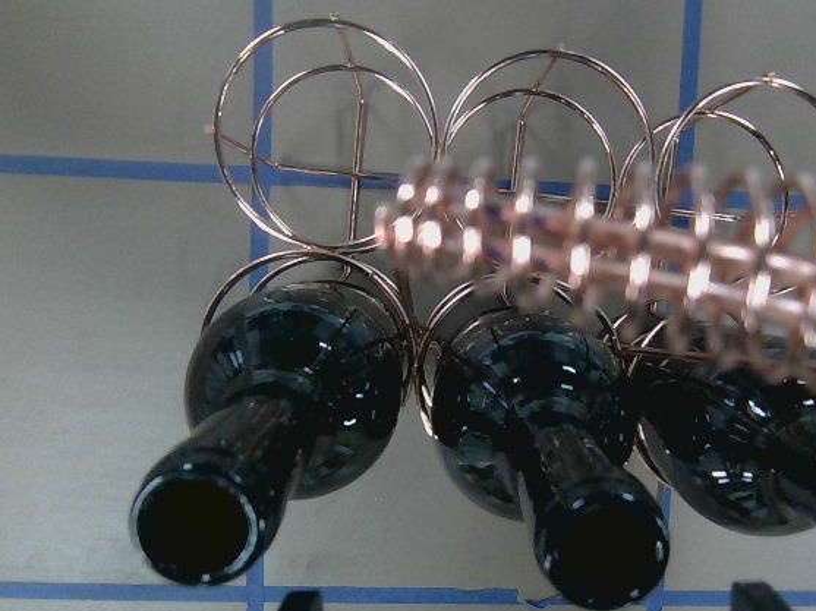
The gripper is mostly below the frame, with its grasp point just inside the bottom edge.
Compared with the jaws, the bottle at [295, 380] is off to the left.
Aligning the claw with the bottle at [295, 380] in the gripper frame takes 6 centimetres to the left and 5 centimetres up.
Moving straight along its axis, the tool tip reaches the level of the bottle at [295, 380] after 4 centimetres.
